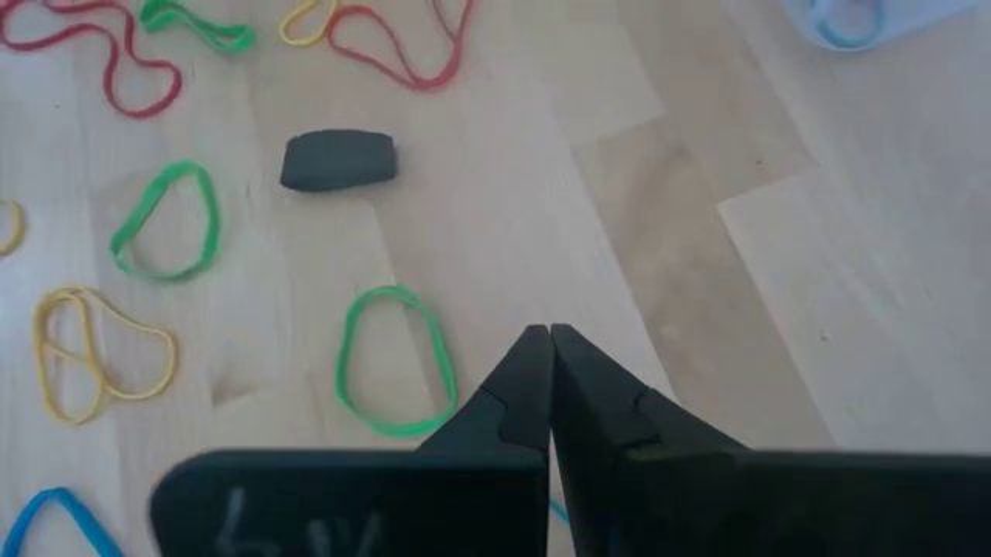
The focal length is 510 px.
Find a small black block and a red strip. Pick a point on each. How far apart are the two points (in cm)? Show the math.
Small black block: at (338, 160), depth ~ 22.4 cm
Red strip: at (157, 64), depth ~ 27.2 cm
Offset in the image plane ~ 13.1 cm
Depth offset = 27.2 - 22.4 = 4.8 cm
Straight-line distance = sqrt(offset in the image plane**2 + depth offset**2) = sqrt(13.1**2 + 4.8**2) = 14.0 cm
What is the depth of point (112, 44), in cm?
28.0
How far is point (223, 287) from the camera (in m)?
0.233
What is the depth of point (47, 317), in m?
0.241
